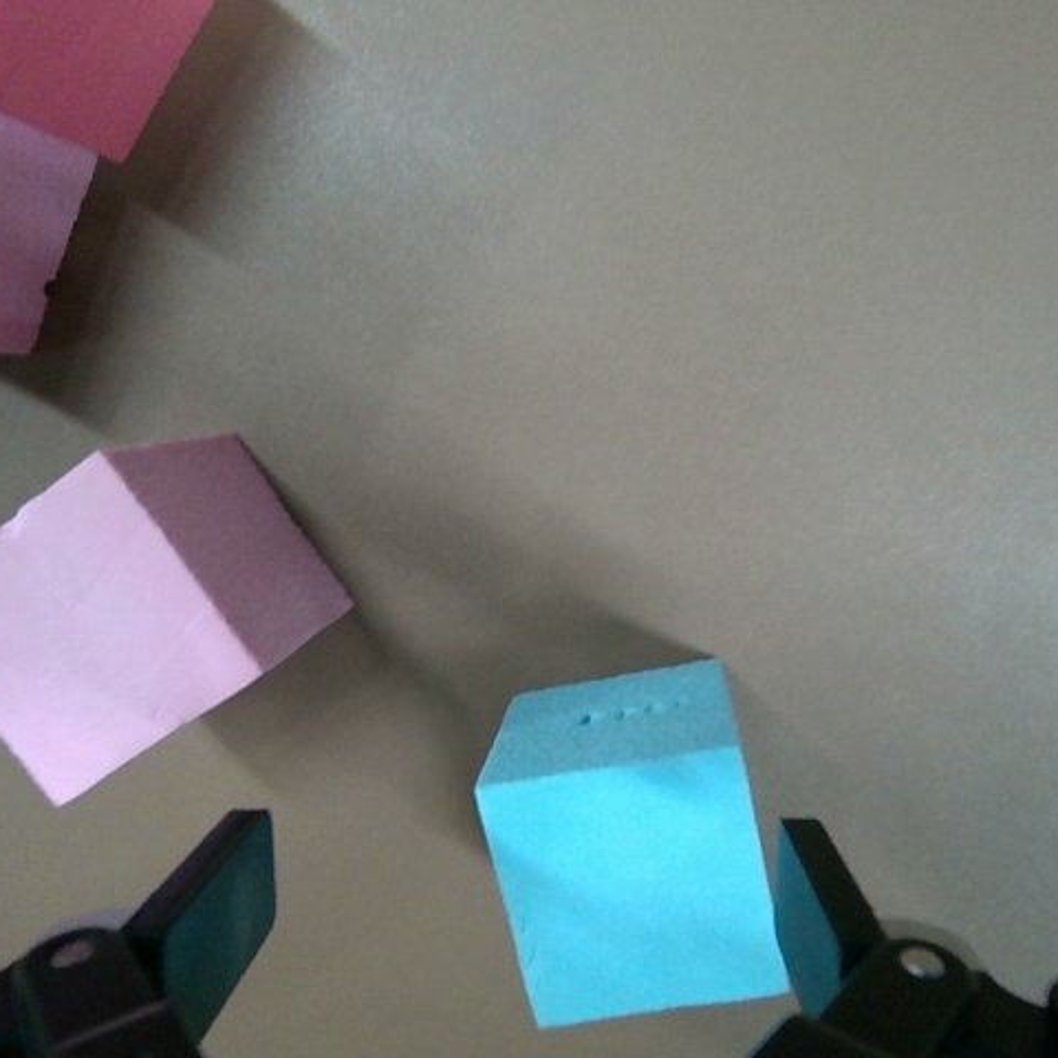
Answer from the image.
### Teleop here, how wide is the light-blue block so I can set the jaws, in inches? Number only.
2.3

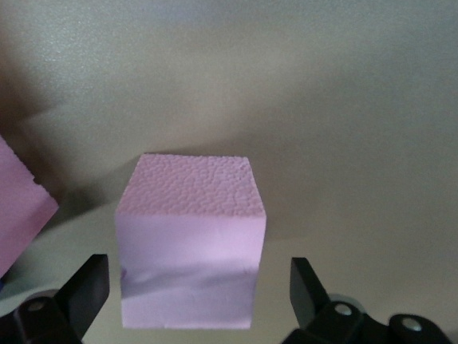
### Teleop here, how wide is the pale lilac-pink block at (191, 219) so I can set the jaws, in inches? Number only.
2.3

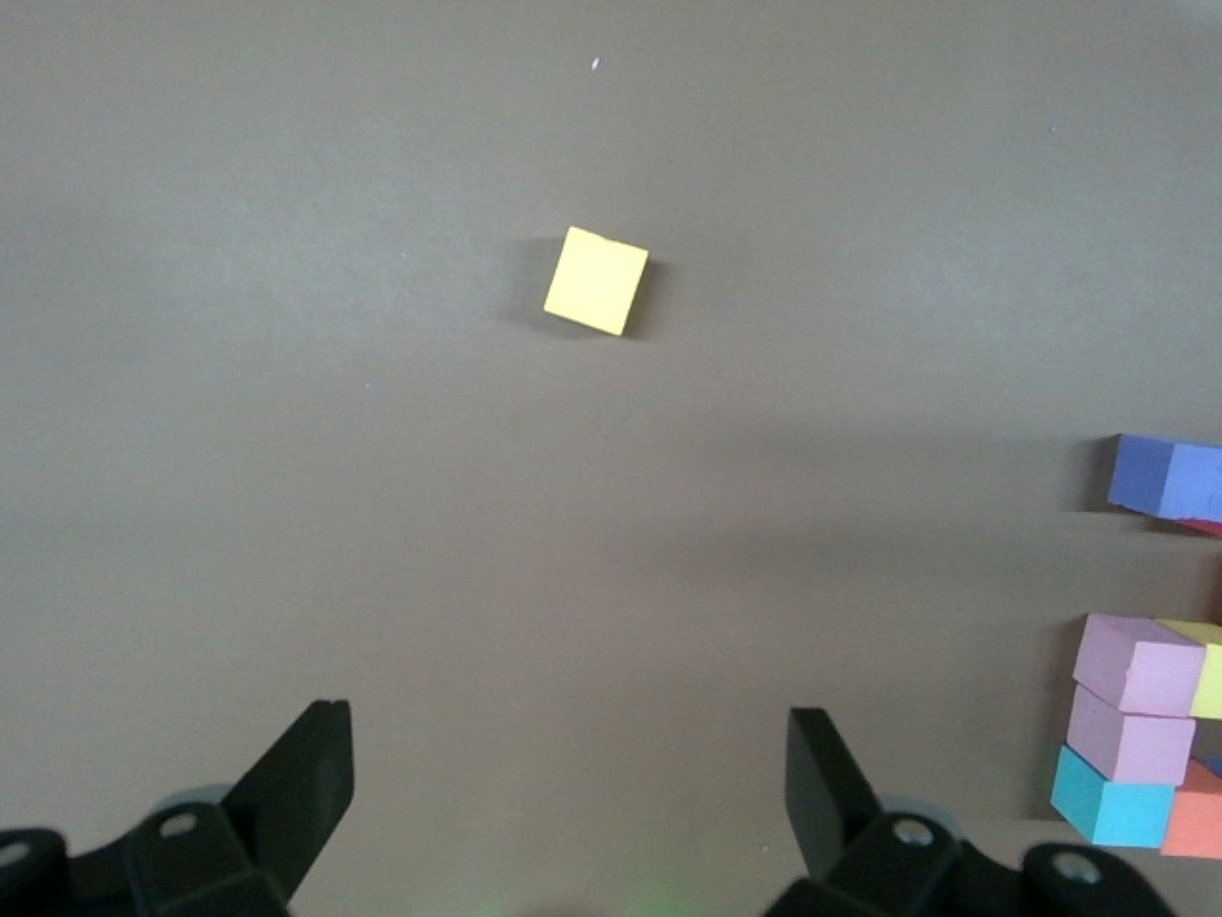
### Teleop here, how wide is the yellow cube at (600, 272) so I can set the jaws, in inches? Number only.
2.3

